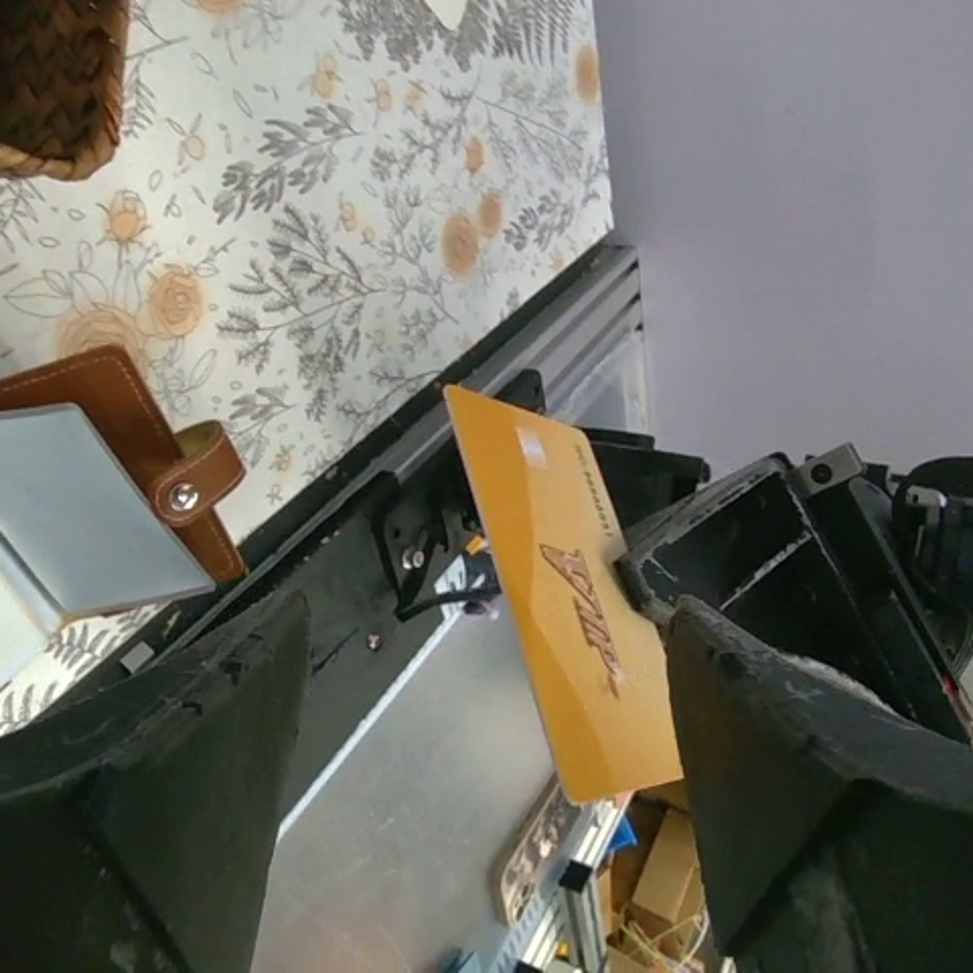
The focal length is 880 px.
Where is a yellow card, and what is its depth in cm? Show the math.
Position in the image: (588, 639)
Edges: (517, 407), (634, 789)
Apparent span = √((634 − 517)² + (789 − 407)²) = 400 px
Real span ≈ 8.4 cm
Depth = focal length × real span ÷ apparent span = 880 × 8.4 ÷ 400 = 18.5 cm
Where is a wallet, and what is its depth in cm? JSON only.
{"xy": [183, 465], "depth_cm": 28.8}
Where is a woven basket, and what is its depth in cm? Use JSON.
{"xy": [39, 51], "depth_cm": 25.2}
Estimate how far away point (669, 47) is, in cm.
66.3
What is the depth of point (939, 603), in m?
0.307
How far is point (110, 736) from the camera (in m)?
0.082
